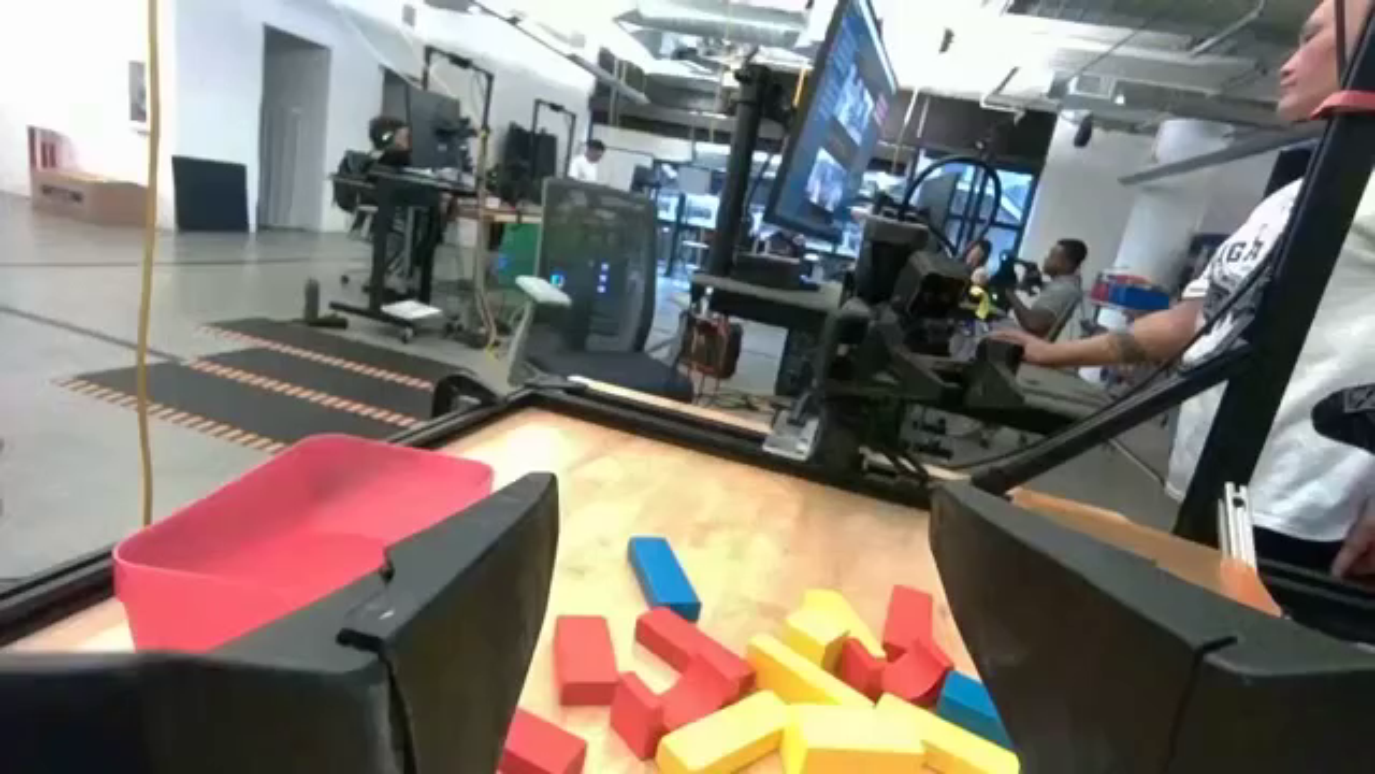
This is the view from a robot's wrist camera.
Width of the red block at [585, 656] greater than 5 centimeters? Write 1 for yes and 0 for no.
0
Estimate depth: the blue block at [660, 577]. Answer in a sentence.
Seen from the camera, the blue block at [660, 577] lies at a depth of 47.9 centimeters.
